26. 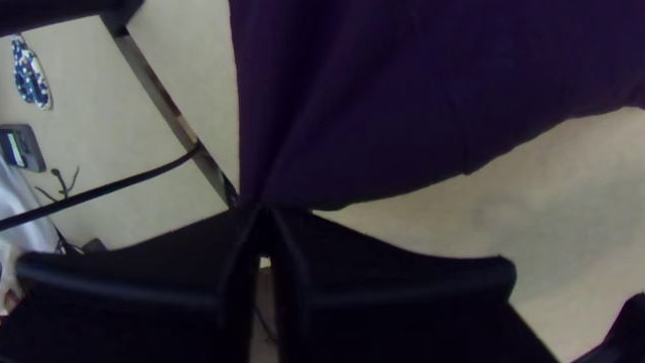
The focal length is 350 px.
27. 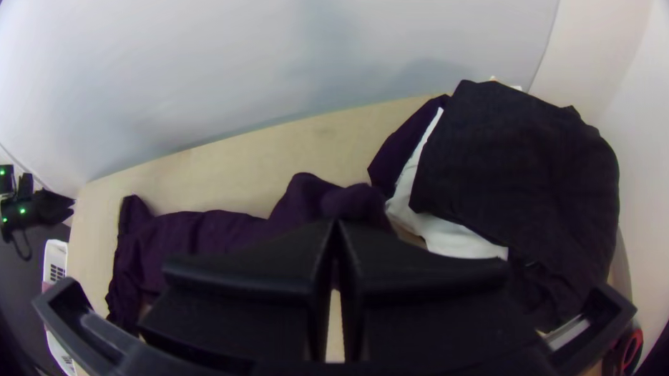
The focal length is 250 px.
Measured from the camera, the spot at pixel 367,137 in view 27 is 38.5 cm away.
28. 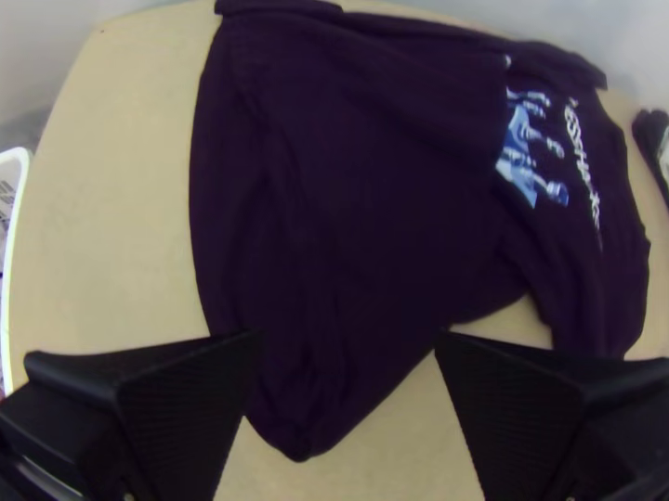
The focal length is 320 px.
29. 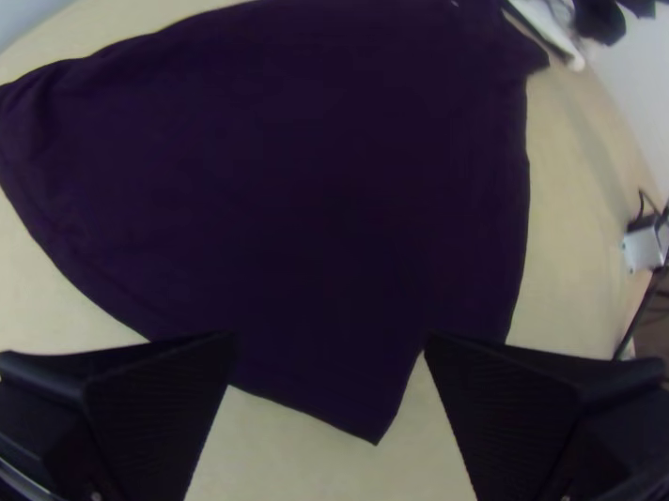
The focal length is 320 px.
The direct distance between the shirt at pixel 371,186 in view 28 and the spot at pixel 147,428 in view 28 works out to 24.5 cm.
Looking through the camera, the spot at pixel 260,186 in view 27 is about 38.2 cm away.
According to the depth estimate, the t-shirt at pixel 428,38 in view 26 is 16.7 cm from the camera.
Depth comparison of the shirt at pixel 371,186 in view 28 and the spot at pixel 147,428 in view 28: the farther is the shirt at pixel 371,186 in view 28.
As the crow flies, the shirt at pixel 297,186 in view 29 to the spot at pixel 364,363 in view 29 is 13.3 cm.
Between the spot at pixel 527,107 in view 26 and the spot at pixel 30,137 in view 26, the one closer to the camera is the spot at pixel 527,107 in view 26.
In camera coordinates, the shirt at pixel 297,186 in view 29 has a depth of 22.5 cm.
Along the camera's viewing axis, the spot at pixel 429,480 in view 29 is 21.1 cm out.
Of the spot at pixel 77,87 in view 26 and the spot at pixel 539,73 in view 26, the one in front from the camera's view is the spot at pixel 539,73 in view 26.
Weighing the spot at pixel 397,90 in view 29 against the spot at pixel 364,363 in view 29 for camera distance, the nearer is the spot at pixel 364,363 in view 29.
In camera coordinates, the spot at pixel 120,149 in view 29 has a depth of 20.0 cm.
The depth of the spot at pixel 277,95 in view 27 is 43.0 cm.
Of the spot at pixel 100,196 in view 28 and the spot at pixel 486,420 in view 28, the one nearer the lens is the spot at pixel 486,420 in view 28.
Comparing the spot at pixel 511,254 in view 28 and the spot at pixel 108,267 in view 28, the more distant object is the spot at pixel 511,254 in view 28.
